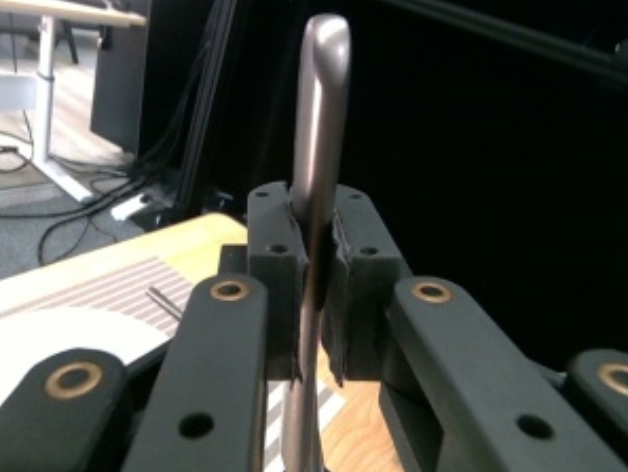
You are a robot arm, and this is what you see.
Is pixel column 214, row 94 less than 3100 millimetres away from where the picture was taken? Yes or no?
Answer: yes
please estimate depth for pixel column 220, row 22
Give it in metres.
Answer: 1.457 metres
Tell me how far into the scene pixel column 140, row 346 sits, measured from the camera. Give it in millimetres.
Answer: 414 millimetres
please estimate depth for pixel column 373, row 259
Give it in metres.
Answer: 0.081 metres
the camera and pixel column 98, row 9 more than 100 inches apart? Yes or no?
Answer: no
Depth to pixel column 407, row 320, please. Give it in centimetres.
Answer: 7.1 centimetres
